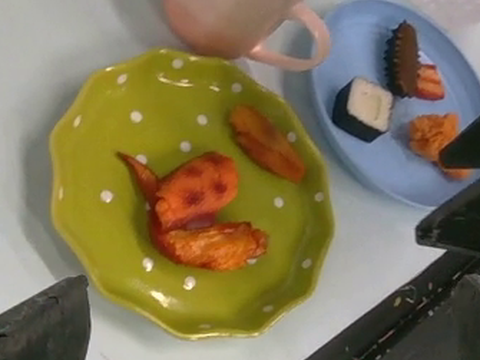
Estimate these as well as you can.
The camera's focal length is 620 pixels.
<question>Would a 10 cm gap between the fingers be too small for the green plate near (x=152, y=106)? Return a boolean.</question>
<answer>true</answer>
<question>quick one: does the blue plate near (x=384, y=164) move right or left to get to the green plate near (x=152, y=106)?</question>
<answer>left</answer>
<question>The blue plate near (x=384, y=164) doesn't move. Which direction in the frame, up or down, does the green plate near (x=152, y=106) have to travel to reach it?</question>
<answer>down</answer>
